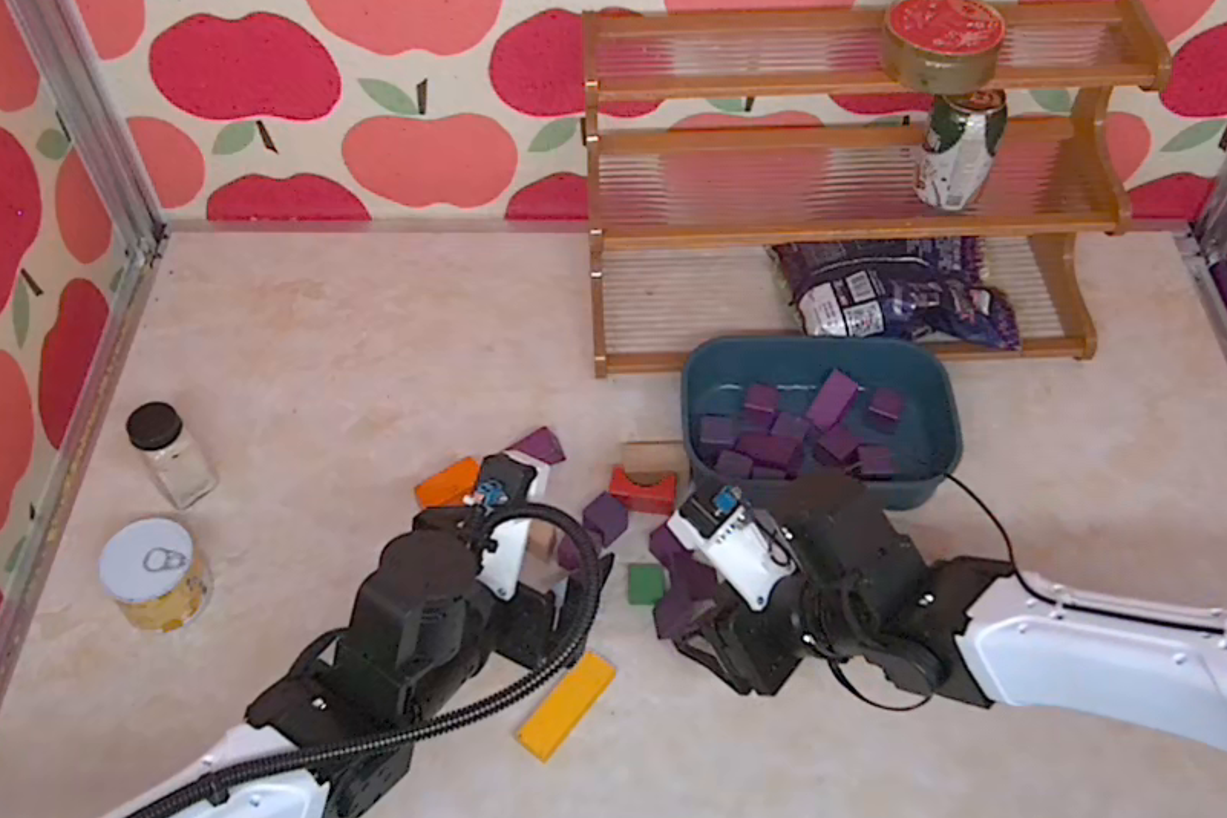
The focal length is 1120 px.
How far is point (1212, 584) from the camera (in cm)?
70.7
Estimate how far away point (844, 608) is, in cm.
69.9
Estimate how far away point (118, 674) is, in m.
0.916
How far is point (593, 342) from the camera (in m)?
1.101
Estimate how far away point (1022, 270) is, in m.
1.185
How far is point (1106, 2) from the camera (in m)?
1.007
